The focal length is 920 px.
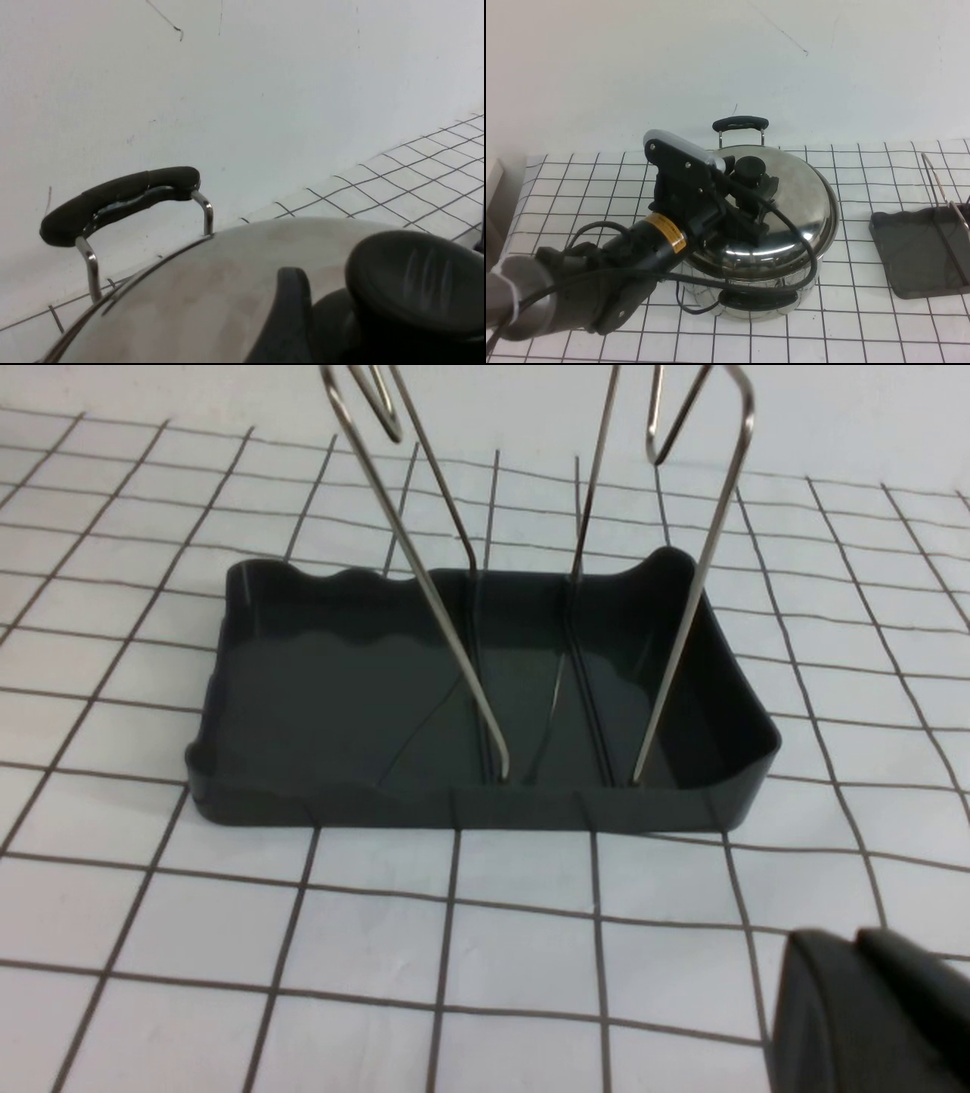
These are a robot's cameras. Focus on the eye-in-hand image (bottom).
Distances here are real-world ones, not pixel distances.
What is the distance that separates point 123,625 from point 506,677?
0.168 metres

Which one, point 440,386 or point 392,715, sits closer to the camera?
point 392,715

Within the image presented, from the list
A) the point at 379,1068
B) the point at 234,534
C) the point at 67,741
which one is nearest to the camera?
the point at 379,1068

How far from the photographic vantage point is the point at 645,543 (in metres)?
0.502

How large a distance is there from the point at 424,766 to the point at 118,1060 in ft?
0.495

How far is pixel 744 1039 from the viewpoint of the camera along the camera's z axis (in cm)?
28.8

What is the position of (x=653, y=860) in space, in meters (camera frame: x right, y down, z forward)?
(0.063, 0.041, 0.337)

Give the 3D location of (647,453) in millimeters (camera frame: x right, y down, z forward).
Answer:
(96, -171, 533)

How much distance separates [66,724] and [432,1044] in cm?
19.1

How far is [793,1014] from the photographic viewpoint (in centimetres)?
11.1

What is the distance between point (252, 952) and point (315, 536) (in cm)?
25.2

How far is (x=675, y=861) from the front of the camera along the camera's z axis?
0.337 metres

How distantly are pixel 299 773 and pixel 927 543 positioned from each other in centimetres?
39.7

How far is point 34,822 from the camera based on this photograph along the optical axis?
0.319 metres

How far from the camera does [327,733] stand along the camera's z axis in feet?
1.206

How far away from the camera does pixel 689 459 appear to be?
1.867ft

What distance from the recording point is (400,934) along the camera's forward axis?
30.1 cm

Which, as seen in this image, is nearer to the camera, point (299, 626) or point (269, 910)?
point (269, 910)

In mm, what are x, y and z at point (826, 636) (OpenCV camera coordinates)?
(170, -55, 455)

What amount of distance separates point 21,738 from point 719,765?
27.0cm

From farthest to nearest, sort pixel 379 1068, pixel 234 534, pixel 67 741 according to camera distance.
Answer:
pixel 234 534 > pixel 67 741 > pixel 379 1068

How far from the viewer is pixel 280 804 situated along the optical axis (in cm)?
31.5

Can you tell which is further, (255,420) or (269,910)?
(255,420)
